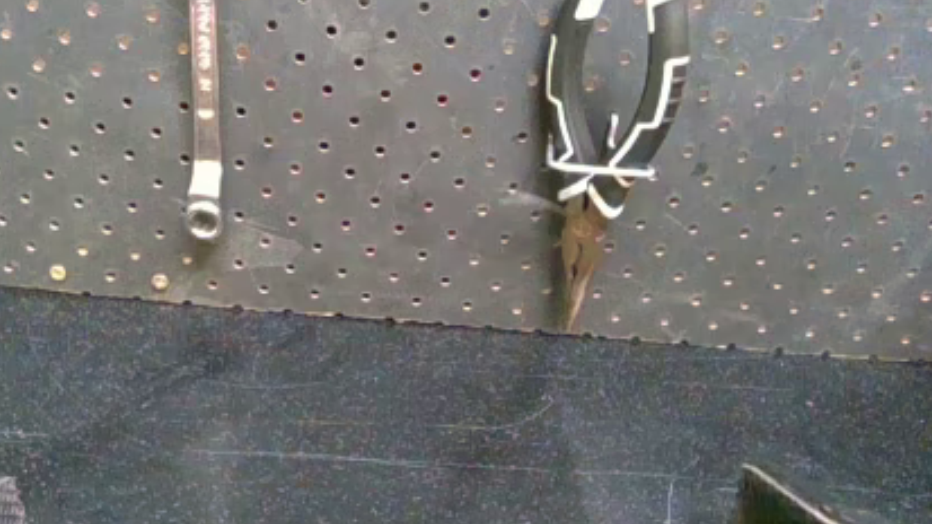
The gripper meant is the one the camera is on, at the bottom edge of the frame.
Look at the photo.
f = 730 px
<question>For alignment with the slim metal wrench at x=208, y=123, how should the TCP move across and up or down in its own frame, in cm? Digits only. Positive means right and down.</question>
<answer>[-8.6, 2.5]</answer>
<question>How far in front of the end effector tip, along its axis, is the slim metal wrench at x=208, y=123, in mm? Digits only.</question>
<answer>248</answer>
